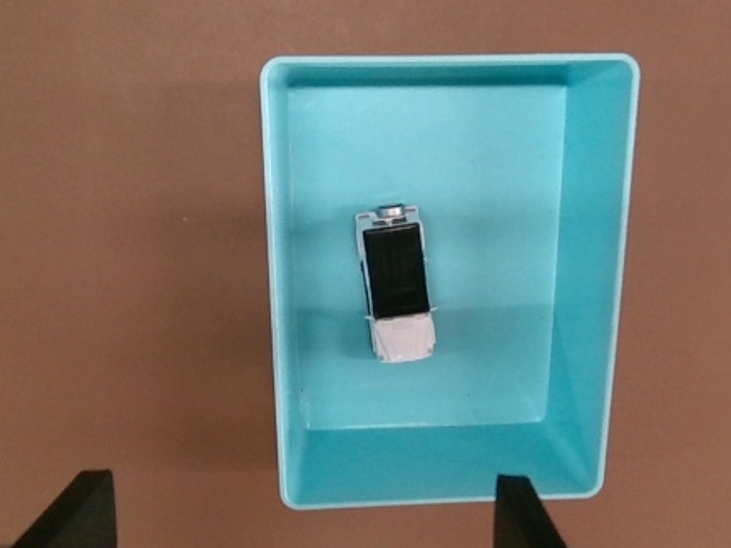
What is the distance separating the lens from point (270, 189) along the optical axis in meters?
0.42

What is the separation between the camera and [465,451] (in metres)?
0.54

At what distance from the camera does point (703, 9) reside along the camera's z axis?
0.50m

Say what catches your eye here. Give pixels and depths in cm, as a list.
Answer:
- bin (584, 288): 49.2 cm

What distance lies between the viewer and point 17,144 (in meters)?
0.50

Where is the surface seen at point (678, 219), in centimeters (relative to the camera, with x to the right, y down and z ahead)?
(26.2, -4.6, 54.3)

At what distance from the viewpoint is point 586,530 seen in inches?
24.30

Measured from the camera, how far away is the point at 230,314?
0.54m

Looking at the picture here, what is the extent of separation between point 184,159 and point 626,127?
0.33 meters

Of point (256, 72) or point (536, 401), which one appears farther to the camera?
point (536, 401)

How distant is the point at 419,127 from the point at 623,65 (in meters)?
0.16

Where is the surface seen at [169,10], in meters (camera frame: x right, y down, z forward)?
(-0.148, -0.199, 0.478)

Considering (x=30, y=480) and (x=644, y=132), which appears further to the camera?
(x=30, y=480)

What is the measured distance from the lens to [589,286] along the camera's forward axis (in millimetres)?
485

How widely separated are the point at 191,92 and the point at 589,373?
0.37 meters

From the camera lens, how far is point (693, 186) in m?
0.54

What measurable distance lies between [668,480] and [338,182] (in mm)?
413

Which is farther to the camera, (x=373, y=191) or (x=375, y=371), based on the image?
(x=375, y=371)
